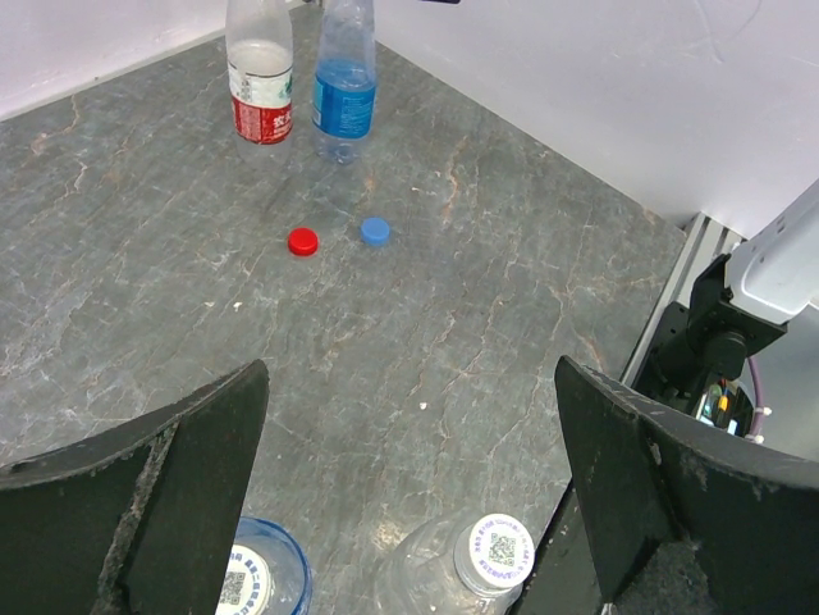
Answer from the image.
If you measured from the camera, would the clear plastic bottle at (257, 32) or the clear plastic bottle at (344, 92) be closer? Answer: The clear plastic bottle at (257, 32).
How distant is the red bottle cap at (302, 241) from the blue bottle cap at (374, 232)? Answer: 0.081 m.
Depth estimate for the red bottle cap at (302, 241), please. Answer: 0.534 m.
